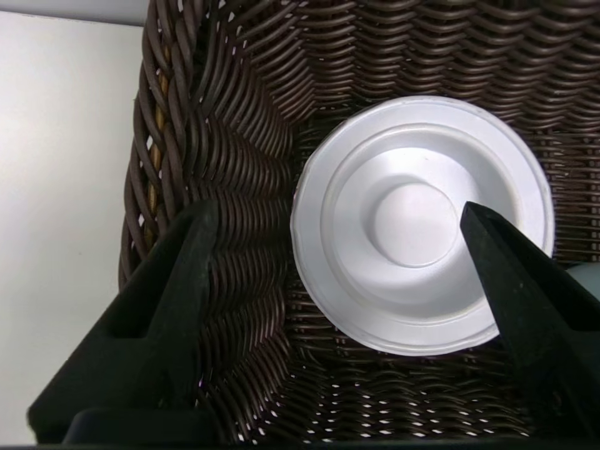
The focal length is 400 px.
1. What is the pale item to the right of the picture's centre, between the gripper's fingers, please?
A round white dish-like object
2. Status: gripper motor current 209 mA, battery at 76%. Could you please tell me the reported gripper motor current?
209 mA
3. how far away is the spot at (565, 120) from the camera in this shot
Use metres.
Roughly 0.194 meters.
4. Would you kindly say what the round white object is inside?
A dark brown woven basket
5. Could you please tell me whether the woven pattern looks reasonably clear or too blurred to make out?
Reasonably clear
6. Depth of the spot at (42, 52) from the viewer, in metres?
Roughly 0.237 meters.
